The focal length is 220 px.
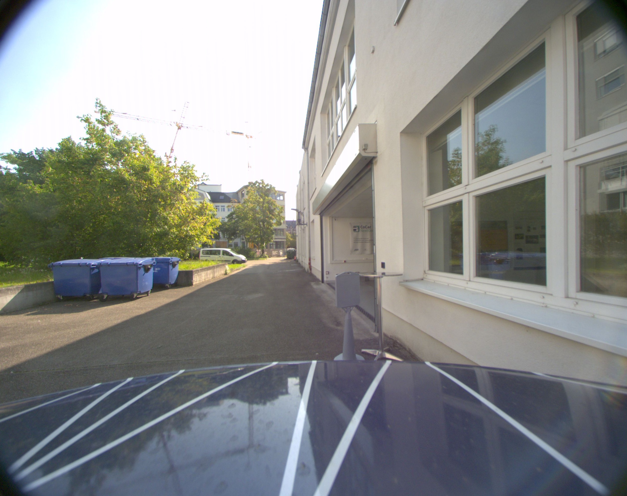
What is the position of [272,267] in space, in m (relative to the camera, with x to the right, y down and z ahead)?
(-4.14, 1.62, 21.50)

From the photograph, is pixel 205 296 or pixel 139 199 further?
pixel 139 199

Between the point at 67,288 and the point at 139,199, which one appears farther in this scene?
the point at 139,199

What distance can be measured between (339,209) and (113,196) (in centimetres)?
1022

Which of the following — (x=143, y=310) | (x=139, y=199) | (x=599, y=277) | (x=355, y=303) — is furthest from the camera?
(x=139, y=199)

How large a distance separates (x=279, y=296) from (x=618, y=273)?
8.09 m

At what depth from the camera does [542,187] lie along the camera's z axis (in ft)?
5.33

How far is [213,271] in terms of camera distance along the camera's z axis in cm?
1267

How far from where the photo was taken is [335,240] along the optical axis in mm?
10270

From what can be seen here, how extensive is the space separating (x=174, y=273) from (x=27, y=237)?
6454 millimetres

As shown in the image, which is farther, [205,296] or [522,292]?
[205,296]

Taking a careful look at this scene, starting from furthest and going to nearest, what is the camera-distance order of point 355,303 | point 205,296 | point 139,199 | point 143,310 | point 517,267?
point 139,199 → point 205,296 → point 143,310 → point 517,267 → point 355,303

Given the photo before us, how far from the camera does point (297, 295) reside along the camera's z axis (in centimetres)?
836

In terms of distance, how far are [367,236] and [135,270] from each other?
9037 millimetres

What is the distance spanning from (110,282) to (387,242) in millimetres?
8438

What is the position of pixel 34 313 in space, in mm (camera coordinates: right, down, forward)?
(-8039, 1800, 6316)

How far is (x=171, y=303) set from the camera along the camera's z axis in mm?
7472

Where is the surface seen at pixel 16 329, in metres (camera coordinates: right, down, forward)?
(-6.86, 1.80, 5.06)

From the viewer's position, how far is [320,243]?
10.3m

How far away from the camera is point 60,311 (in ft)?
21.3

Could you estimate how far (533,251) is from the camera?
427cm

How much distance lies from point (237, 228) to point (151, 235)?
30.1m

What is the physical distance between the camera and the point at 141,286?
738 cm
